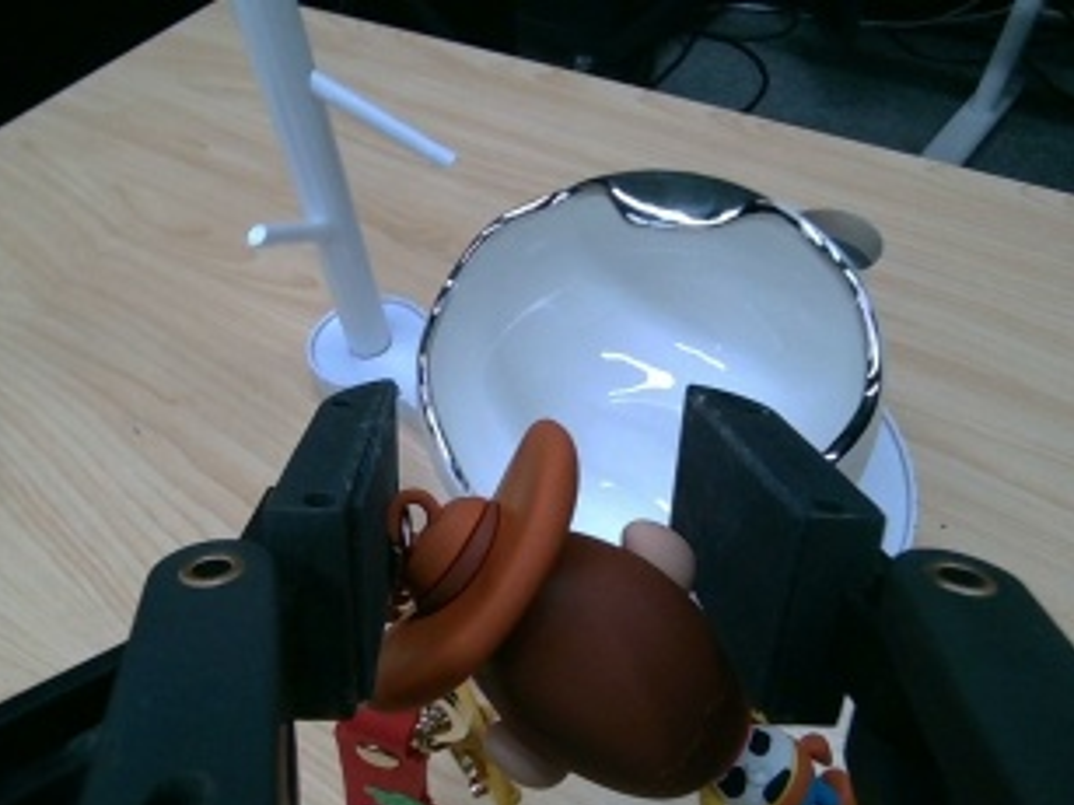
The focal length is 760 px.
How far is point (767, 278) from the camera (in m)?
0.24
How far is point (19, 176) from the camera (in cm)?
50.5
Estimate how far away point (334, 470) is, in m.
0.08
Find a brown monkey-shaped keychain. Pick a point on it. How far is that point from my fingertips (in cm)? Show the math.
Where the fingertips would meet: at (537, 478), depth ≈ 11.2 cm
Brown monkey-shaped keychain: at (554, 614), depth ≈ 9.0 cm
Ahead = object depth - fingertip depth = 9.0 - 11.2 = -2.2 cm
Right of the fingertips ≈ 0.0 cm
Down from the fingertips ≈ 1.4 cm
Total distance = sqrt(ahead^2 + right^2 + down^2) = sqrt((-2.2)^2 + 0.0^2 + 1.4^2) = 2.6 cm
